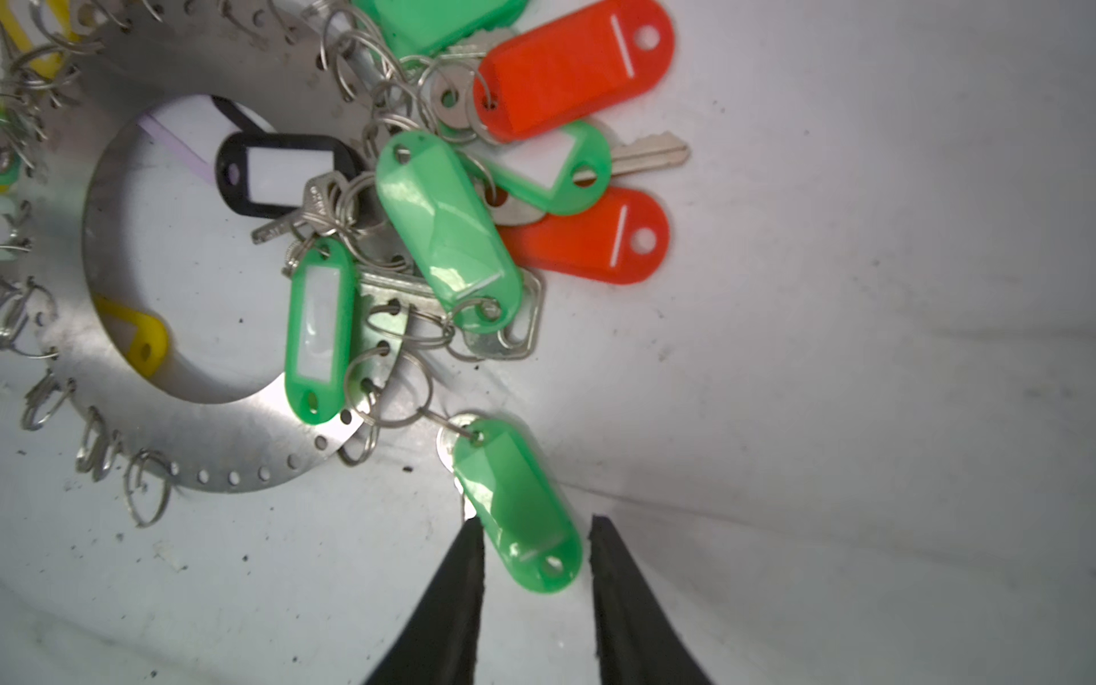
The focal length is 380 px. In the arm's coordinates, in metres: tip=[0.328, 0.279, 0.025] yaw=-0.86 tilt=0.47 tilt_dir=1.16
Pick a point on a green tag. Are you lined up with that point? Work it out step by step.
Green tag: at (504, 474)
Spot straight below the gripper: (535, 527)
Offset right in the picture ≈ -0.009 m
Offset up in the picture ≈ 0.012 m
Picture right, in the arm's axes = (cos(yaw), sin(yaw)) = (cos(-0.86), sin(-0.86)) = (0.652, -0.758)
Picture up, in the arm's axes = (-sin(yaw), cos(yaw)) = (0.758, 0.652)
Move = offset right × picture right + offset up × picture up = -0.009 × (0.652, -0.758) + 0.012 × (0.758, 0.652) = (0.003, 0.015) m
Goal = tip + move = (0.328, 0.279) + (0.003, 0.015) = (0.331, 0.294) m
Distance to move = √(0.003² + 0.015²) = 0.015 m
Lined up (within 0.02 m)? 0.015 < 0.02, so yes
